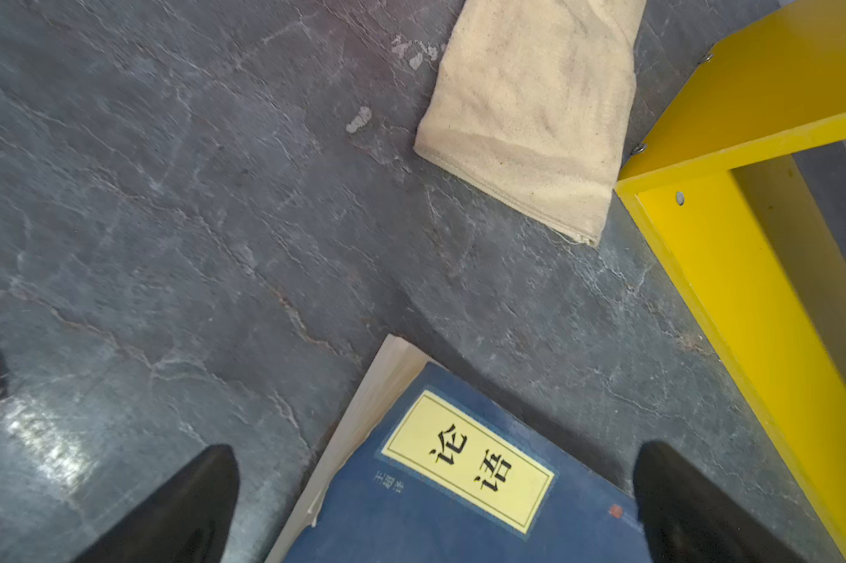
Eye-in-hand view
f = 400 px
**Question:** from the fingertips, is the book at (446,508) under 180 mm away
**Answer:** Yes.

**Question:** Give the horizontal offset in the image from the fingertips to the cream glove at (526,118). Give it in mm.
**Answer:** Just about 63 mm right.

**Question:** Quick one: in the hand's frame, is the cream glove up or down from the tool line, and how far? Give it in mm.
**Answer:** Move 39 mm up.

